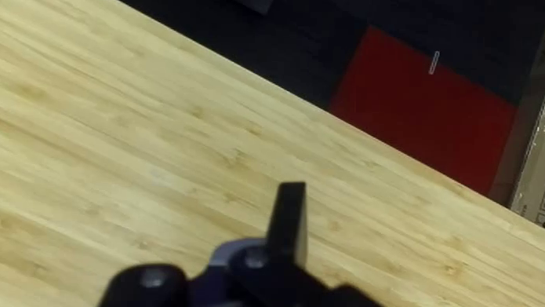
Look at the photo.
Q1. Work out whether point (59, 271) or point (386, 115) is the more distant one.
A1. point (386, 115)

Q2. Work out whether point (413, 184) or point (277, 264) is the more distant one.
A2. point (413, 184)

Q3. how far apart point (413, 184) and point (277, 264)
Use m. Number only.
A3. 0.301

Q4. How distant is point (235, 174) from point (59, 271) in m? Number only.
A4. 0.119

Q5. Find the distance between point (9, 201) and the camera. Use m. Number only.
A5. 0.373

